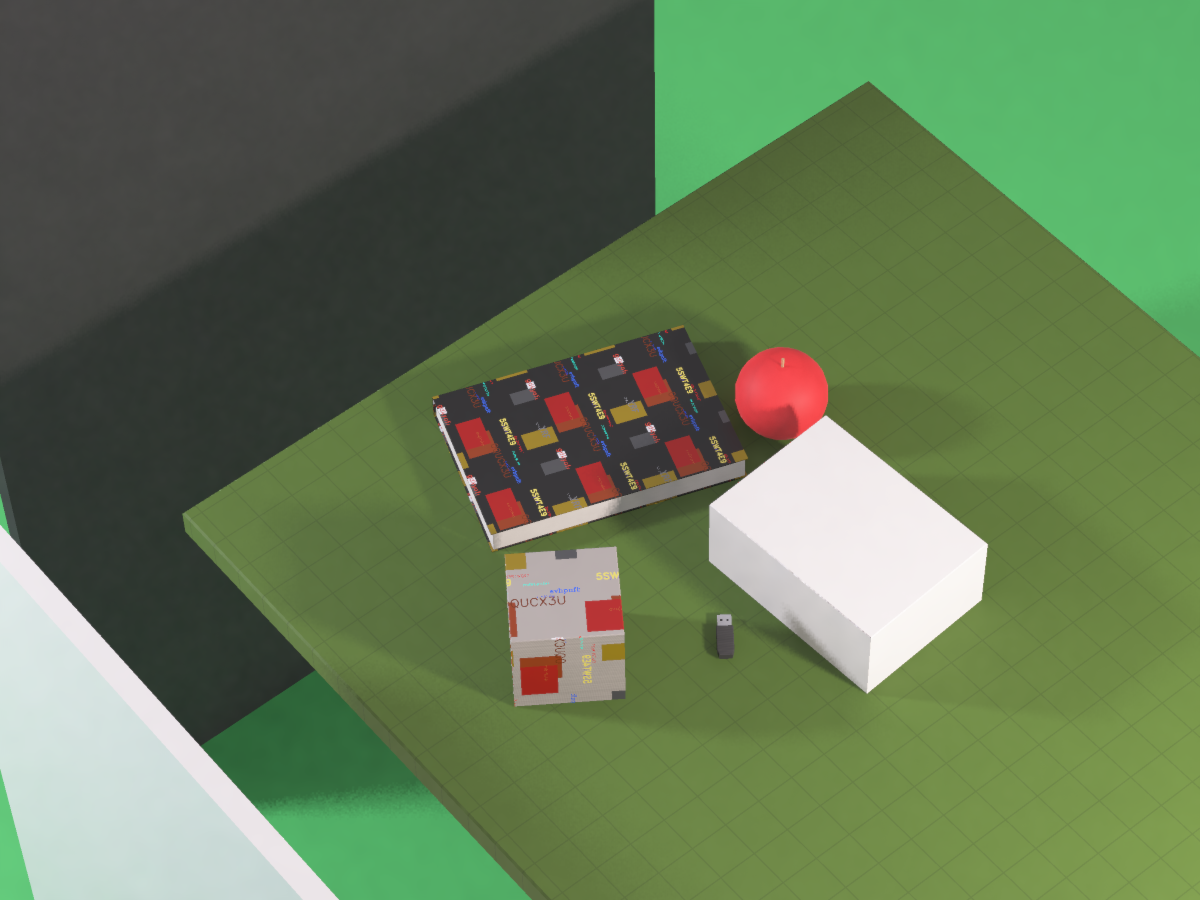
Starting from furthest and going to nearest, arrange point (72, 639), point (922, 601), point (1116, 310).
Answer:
point (1116, 310), point (922, 601), point (72, 639)

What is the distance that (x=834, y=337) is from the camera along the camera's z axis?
330.1cm

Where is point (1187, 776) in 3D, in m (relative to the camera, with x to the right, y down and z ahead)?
(0.475, 0.264, 3.014)

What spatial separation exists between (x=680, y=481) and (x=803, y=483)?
0.423 ft

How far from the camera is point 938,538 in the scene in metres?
3.065

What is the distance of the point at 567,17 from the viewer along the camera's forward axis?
3.694 m

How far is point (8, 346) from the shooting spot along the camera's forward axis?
11.276 feet

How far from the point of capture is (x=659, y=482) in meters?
3.173

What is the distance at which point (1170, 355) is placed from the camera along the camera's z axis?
3.283 meters

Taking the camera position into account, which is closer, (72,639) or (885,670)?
(72,639)

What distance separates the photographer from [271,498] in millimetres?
3201

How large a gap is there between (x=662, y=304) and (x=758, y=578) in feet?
1.108

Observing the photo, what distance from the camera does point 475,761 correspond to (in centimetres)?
303.4

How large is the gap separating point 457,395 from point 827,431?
0.332 metres

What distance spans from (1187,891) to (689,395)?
2.041ft

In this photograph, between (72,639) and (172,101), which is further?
(172,101)

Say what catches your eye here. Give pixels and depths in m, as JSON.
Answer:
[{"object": "plug", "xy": [725, 637], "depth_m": 3.096}]

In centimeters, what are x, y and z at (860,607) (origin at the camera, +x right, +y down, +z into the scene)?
(21.1, 12.8, 302.3)
